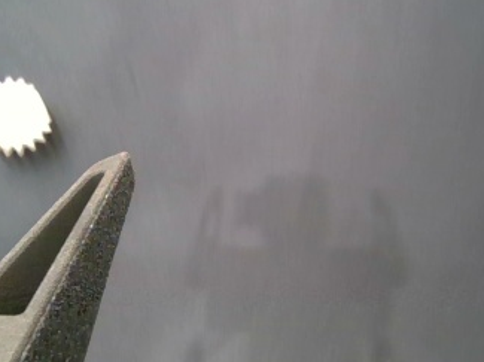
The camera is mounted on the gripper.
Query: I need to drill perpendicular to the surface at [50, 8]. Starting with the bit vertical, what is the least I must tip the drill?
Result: about 0 deg
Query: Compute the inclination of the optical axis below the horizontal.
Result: about 64 deg
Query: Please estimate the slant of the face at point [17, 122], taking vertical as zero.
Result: about 88 deg
